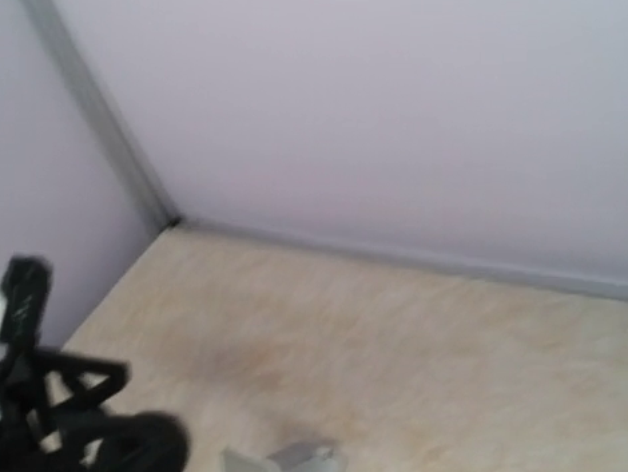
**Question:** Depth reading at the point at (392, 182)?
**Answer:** Measured from the camera, the point at (392, 182) is 766 mm away.

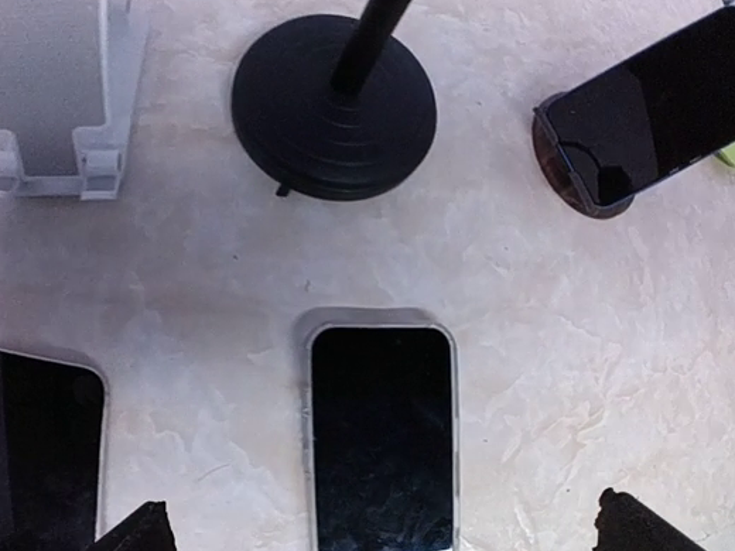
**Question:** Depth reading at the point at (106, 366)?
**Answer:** Measured from the camera, the point at (106, 366) is 203 mm away.

